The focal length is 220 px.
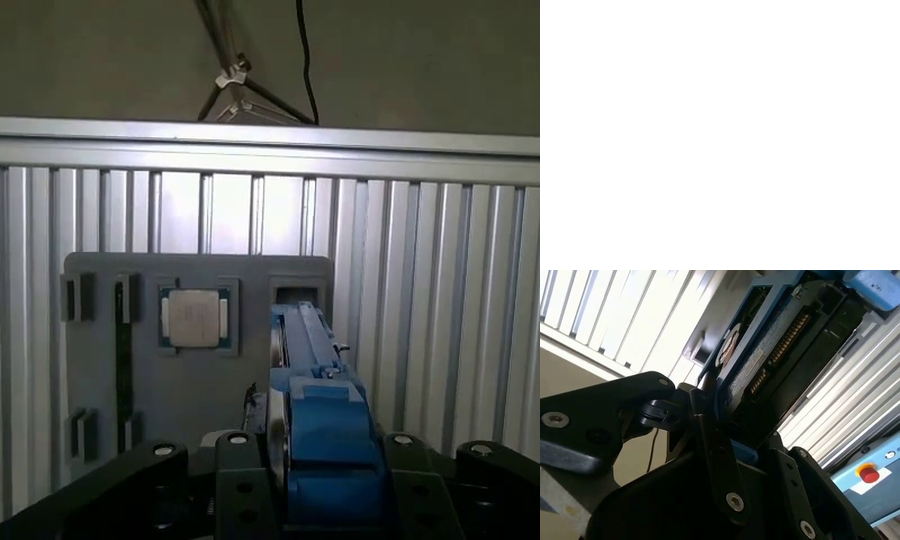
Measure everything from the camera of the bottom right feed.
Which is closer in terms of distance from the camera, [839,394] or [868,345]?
[868,345]

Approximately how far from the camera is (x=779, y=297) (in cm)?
11.8

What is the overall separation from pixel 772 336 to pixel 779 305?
23 millimetres

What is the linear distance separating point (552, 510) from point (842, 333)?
12.1 centimetres

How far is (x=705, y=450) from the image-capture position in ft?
0.271

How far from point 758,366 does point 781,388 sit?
0.050 feet

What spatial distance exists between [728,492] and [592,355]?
13.32 inches

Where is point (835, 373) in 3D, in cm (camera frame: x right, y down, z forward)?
(18.4, -4.8, 35.0)

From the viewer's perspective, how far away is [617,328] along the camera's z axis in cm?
31.1

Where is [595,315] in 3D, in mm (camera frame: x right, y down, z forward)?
(-169, -121, 301)

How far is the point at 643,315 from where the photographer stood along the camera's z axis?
0.992ft

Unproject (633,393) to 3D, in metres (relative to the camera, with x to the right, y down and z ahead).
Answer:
(-0.037, -0.004, 0.095)

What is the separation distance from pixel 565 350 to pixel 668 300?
0.570 ft

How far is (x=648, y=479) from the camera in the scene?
2.82 inches

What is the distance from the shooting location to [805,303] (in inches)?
3.74

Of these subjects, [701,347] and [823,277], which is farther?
[701,347]

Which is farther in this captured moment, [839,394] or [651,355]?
[839,394]

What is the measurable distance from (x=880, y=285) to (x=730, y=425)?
8.3 centimetres

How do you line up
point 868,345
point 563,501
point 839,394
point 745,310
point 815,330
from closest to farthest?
point 563,501 < point 815,330 < point 745,310 < point 868,345 < point 839,394

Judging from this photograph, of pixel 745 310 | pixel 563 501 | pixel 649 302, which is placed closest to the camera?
pixel 563 501

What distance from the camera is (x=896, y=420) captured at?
403 mm

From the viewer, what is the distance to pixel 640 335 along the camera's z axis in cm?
31.5

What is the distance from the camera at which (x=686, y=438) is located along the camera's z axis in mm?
101
